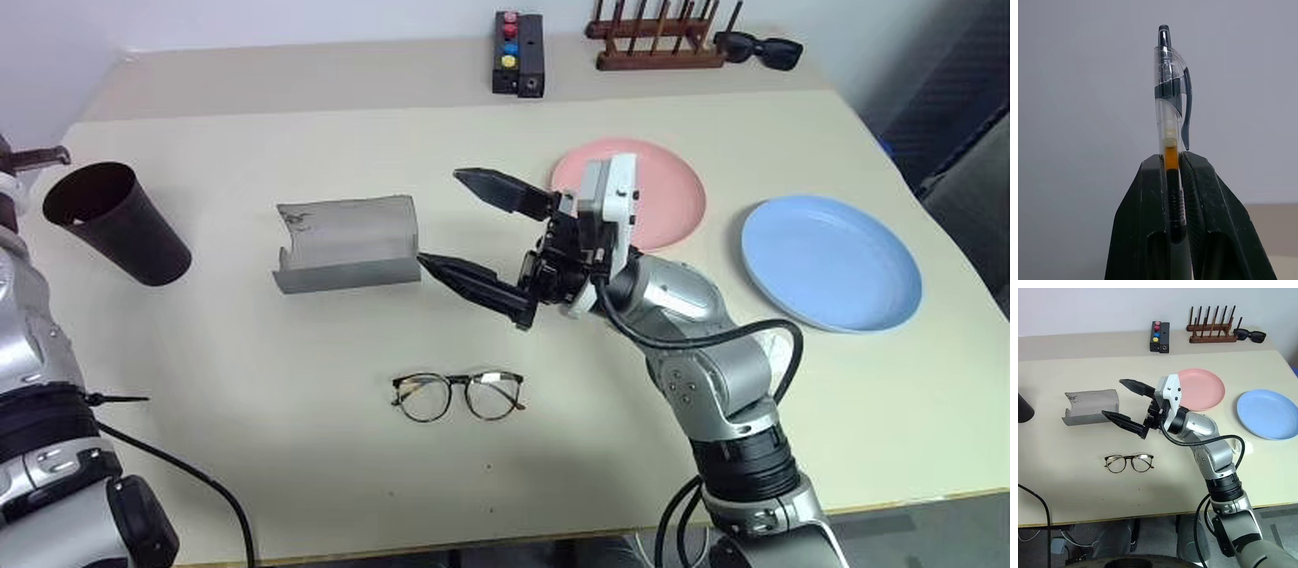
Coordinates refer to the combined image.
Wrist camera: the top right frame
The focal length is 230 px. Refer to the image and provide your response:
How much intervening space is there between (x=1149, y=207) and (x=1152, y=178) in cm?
1.2

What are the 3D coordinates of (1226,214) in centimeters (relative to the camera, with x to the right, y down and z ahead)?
(1.9, 2.1, 6.4)

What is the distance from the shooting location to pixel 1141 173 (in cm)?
7.8

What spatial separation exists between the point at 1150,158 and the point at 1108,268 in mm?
42

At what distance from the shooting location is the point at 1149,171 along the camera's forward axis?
78 mm

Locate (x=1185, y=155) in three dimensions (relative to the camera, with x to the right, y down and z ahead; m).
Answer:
(0.011, 0.006, 0.090)

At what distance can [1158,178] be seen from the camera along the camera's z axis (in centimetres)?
7.5

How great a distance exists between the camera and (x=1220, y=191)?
0.071 meters

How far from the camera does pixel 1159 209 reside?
0.212 ft

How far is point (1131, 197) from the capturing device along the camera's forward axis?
70 mm

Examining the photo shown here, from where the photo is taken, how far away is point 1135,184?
0.244 feet

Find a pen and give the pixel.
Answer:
[1172,111]

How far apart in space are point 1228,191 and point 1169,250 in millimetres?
26

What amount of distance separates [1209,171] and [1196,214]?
0.019 meters

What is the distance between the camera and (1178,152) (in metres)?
0.099
